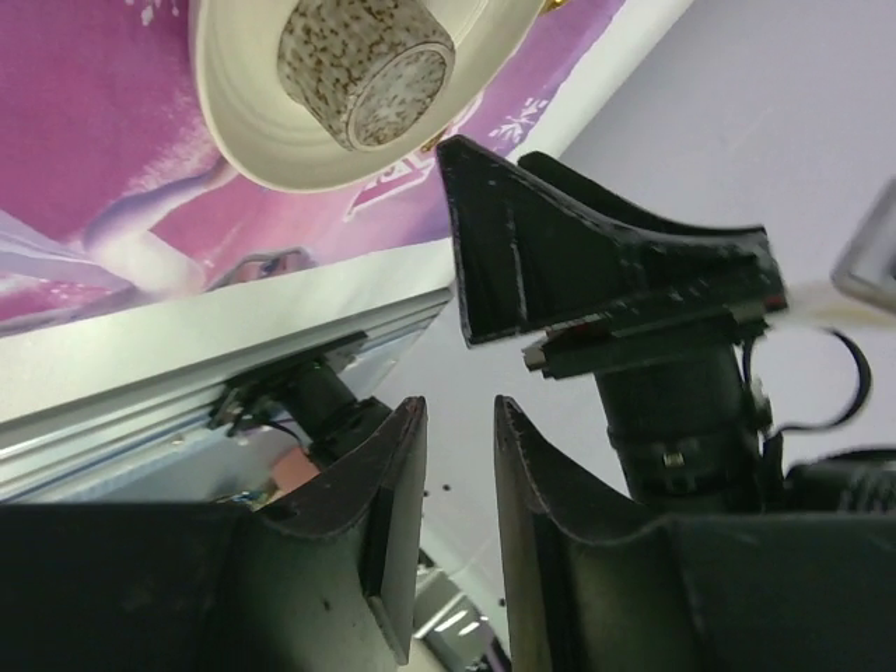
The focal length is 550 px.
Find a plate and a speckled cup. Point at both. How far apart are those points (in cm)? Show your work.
Plate: at (266, 133), depth ≈ 24.2 cm
Speckled cup: at (368, 63), depth ≈ 20.6 cm
Offset across the image ≈ 5.3 cm
Depth offset = 24.2 − 20.6 = 3.6 cm
Distance = √(offset across the image² + depth offset²) = √(5.3² + 3.6²) = 6.4 cm
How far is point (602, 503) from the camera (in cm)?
7.6
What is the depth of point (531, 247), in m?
0.191
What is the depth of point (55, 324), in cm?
25.1
